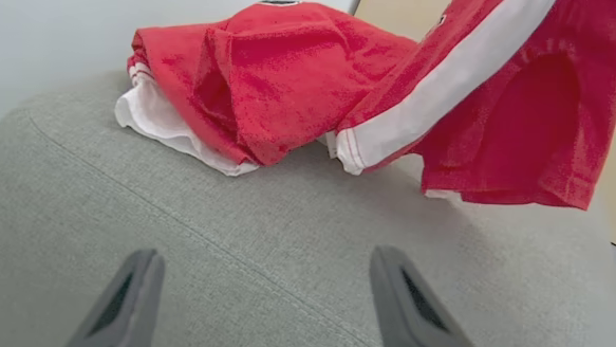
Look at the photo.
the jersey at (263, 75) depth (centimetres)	37
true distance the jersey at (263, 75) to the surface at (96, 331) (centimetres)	31
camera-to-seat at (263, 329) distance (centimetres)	32
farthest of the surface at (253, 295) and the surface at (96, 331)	surface at (253, 295)
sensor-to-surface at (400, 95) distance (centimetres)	35
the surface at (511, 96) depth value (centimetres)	35
